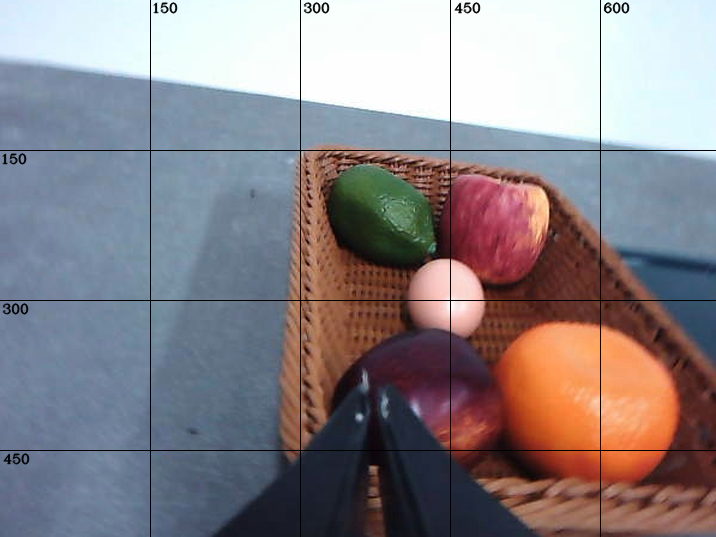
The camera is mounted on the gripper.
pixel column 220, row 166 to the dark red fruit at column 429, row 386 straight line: 35.7 centimetres.
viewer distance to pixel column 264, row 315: 33.1 centimetres.
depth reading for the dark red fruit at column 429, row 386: 20.2 centimetres.
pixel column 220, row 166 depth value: 49.6 centimetres.
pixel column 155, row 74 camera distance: 67.0 centimetres.
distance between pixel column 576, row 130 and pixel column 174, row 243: 59.0 centimetres.
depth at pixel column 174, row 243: 38.0 centimetres.
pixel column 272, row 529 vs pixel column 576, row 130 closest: Pixel column 272, row 529.
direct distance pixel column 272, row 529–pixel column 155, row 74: 69.4 centimetres.
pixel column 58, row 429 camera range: 24.4 centimetres.
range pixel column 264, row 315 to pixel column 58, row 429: 12.2 centimetres.
